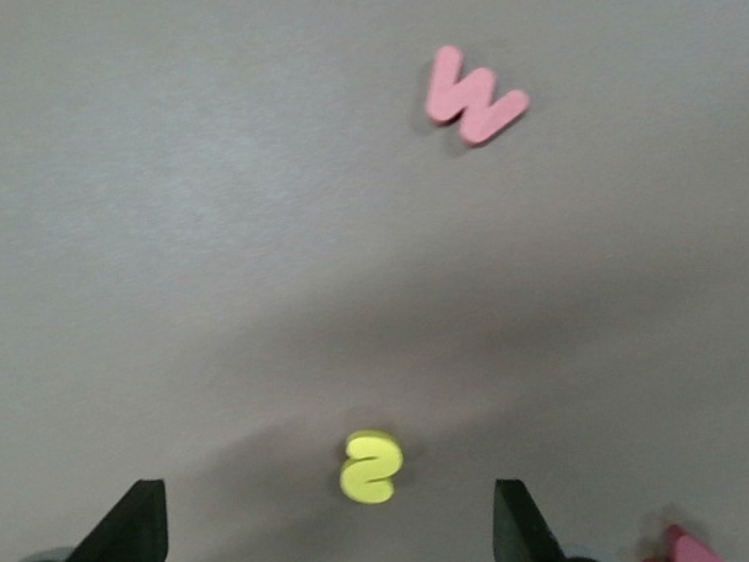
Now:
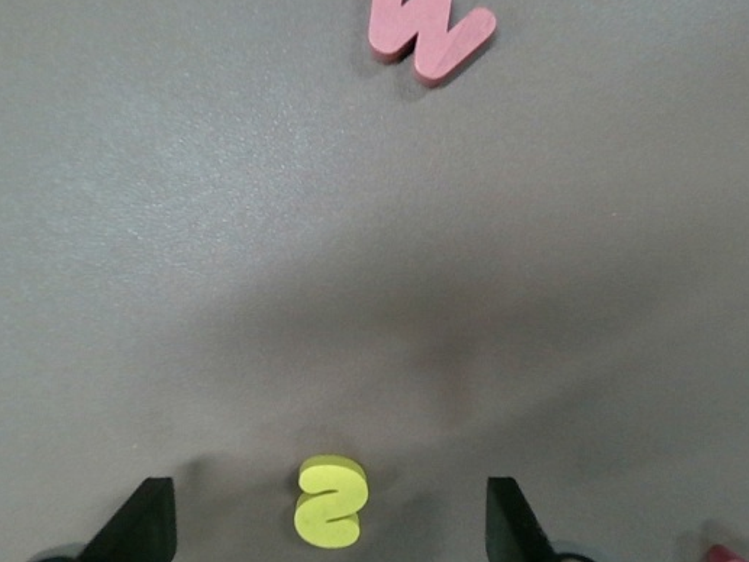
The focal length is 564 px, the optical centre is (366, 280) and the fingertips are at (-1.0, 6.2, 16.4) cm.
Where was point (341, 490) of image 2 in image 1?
[380, 457]
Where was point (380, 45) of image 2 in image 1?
[434, 114]
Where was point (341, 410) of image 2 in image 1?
[384, 395]
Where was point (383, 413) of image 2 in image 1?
[417, 399]
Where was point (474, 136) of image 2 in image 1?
[504, 186]
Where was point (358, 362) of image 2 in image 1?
[399, 358]
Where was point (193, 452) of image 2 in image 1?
[250, 430]
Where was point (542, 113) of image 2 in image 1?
[559, 172]
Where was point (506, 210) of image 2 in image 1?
[525, 245]
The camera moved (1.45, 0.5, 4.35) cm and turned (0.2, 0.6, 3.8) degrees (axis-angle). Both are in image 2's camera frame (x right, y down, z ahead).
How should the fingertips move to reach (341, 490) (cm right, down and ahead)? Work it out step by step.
Match in image 1: (380, 457)
Lens distortion: small
With the camera's turn undone = (380, 457) rotated by (-0.2, -0.6, -3.8) degrees = (386, 458)
Parallax in x = 386 - 341 = 45 px
Pixels from centre = 386 - 366 = 20 px
Depth = (focal length × move right - pixels from centre × move ahead) / parallax = (564 × 1.45 - 20 × 4.35) / 45 = (817.8 - 87) / 45 = 730.8 / 45 = 16.2 cm
Right of the camera = (x - centre x) × depth / focal length = (341 - 366) × 16.2 / 564 = -0.7 cm
Down from the camera = (y - centre y) × depth / focal length = (490 - 280) × 16.2 / 564 = 6.0 cm
Offset = (right, down, depth) - fingertips = (-0.7, 6.0, 16.2) - (-1.0, 6.2, 16.4) = (0.3, -0.2, -0.2) cm
Would closing now pinch that exact spot? yes
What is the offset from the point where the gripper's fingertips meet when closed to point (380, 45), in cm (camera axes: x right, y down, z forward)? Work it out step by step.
Match in image 1: (434, 114)
Lens distortion: small
With the camera's turn undone = (434, 114) rotated by (-0.2, -0.6, -3.8) degrees = (417, 112)
Parallax in y = 112 - 45 = 67 px
Pixels from centre = 112 - 280 = -168 px
Depth = (focal length × move down - pixels from centre × move ahead) / parallax = (564 × 0.5 - (-168) × 4.35) / 67 = (282 - (-730.8)) / 67 = 1012.8 / 67 = 15.1 cm
Right of the camera = (x - centre x) × depth / focal length = (380 - 366) × 15.1 / 564 = 0.4 cm
Down from the camera = (y - centre y) × depth / focal length = (45 - 280) × 15.1 / 564 = -6.3 cm
Offset = (right, down, depth) - fingertips = (0.4, -6.3, 15.1) - (-1.0, 6.2, 16.4) = (1.4, -12.5, -1.3) cm
Would closing now pinch that exact spot? no
